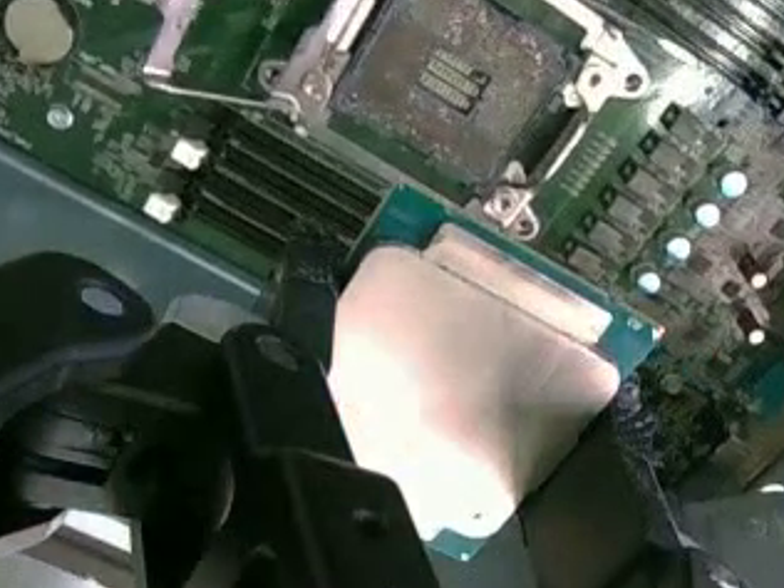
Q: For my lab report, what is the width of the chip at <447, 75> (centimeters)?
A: 5.7 centimeters
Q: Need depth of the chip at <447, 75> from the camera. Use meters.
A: 0.298 meters
